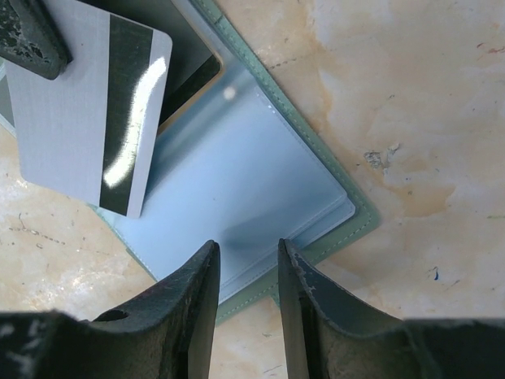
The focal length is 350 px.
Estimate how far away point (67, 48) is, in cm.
11.1
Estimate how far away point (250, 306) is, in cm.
17.2
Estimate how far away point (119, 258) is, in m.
0.177
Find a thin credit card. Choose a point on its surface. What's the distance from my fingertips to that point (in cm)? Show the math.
Where the fingertips would meet: pixel (248, 246), depth: about 14.9 cm
Thin credit card: pixel (86, 114), depth: about 12.8 cm
Ahead = object depth - fingertip depth = 12.8 - 14.9 = -2.1 cm
Right of the fingertips: about -5.9 cm
Down from the fingertips: about -5.1 cm
Distance = sqrt(ahead^2 + right^2 + down^2) = sqrt((-2.1)^2 + (-5.9)^2 + (-5.1)^2) = 8.1 cm
